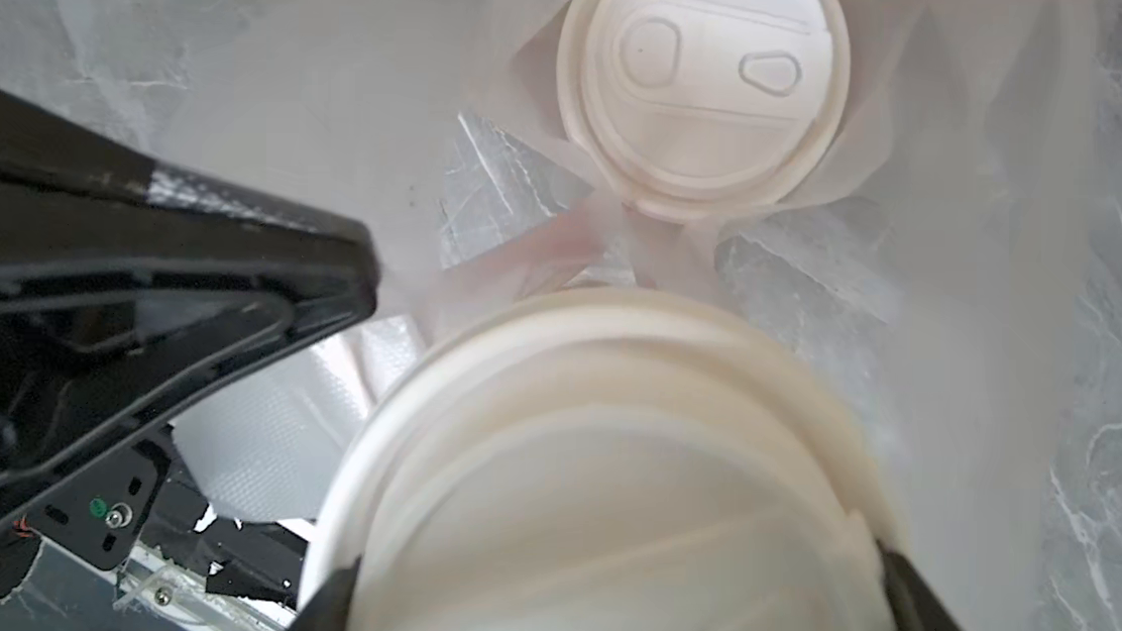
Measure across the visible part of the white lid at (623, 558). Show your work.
Actual size ≈ 7.5 cm
Edges: (308, 558), (878, 558)
Size in pixels = 878 − 308 = 570 px
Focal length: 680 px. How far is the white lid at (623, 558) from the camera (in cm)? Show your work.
Depth = focal length × actual size / size in pixels = 680 × 7.5 / 570 = 8.9 cm
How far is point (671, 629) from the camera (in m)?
0.08
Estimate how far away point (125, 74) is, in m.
0.40
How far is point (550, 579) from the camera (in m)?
0.08
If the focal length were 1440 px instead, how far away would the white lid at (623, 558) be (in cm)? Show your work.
Depth = focal length × actual size / size in pixels = 1440 × 7.5 / 570 = 18.9 cm
